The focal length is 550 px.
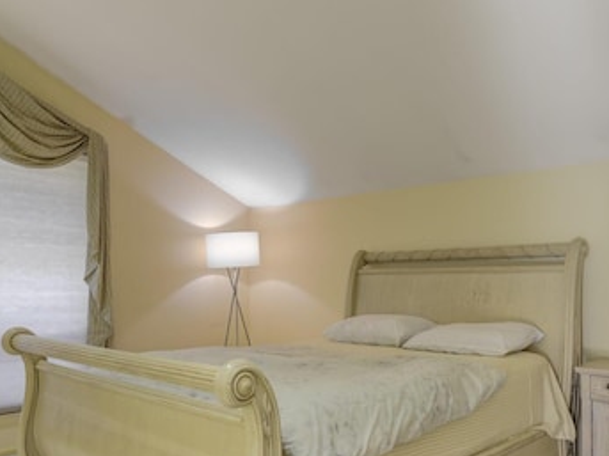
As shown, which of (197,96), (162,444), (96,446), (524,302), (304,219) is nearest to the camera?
(162,444)

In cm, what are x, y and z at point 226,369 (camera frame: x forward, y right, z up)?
(124, -18, -33)

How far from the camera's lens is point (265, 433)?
51.6 inches

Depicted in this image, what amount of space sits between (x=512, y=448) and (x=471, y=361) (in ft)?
1.36

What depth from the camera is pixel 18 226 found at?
3.63 meters

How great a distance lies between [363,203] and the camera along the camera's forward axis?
4.19 m

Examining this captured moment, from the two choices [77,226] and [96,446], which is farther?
[77,226]

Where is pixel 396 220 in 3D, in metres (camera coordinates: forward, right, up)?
(3.97, 0.66, 0.04)

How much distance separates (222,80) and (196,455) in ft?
8.14

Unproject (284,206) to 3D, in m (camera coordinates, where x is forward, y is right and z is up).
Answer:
(4.78, -0.16, 0.17)

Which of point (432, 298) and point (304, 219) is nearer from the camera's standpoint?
point (432, 298)

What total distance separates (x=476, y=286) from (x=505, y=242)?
32 cm

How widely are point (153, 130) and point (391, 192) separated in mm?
1851

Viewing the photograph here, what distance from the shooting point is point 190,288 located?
4593 millimetres

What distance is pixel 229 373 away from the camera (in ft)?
4.05

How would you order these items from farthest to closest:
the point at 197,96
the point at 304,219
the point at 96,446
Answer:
the point at 304,219 → the point at 197,96 → the point at 96,446

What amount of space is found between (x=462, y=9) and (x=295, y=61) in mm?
974

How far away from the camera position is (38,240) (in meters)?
3.70

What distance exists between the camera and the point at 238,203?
4.98 m

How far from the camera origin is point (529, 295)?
10.3 feet

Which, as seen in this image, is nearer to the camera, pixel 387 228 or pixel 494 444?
pixel 494 444

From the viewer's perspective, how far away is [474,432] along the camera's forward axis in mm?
2104

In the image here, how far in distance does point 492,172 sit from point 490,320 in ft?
3.01
